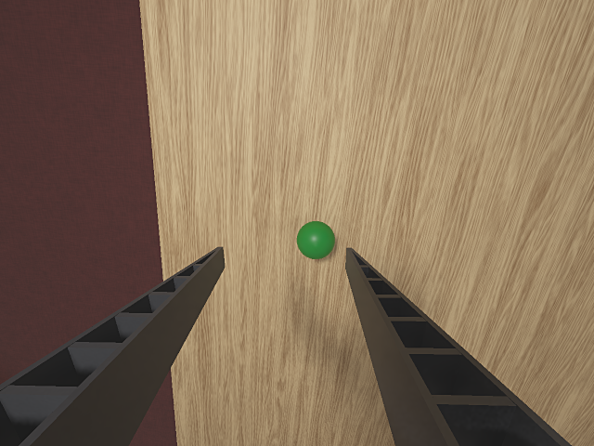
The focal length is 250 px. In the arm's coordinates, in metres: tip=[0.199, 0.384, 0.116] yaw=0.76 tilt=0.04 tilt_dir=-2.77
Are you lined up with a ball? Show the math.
Ball: pixel (316, 240)
Spot straight below the gripper: (299, 198)
Error right in the picture ~ 0.019 m
Error up in the picture ~ -0.035 m
Picture right, in the arm's axes = (cos(yaw), sin(yaw)) = (cos(0.76), sin(0.76)) = (0.725, 0.689)
Picture up, in the arm's axes = (-sin(yaw), cos(yaw)) = (-0.689, 0.725)
Move = error right * picture right + error up * picture up = 0.019 * (0.725, 0.689) + (-0.035) * (-0.689, 0.725) = (0.038, -0.012) m
New position = tip + move = (0.199, 0.384) + (0.038, -0.012) = (0.237, 0.372) m
Length of the move = sqrt(0.038**2 + (-0.012)**2) = 0.040 m
Lined up (within 0.02 m)? 0.040 >= 0.02, so no
